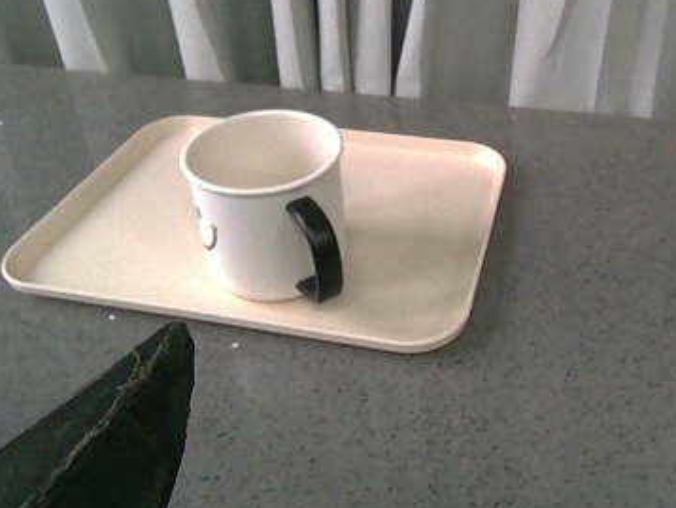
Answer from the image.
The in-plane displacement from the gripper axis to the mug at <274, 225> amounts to 10 centimeters to the left and 16 centimeters down.
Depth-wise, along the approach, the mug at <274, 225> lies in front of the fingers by 27 centimeters.
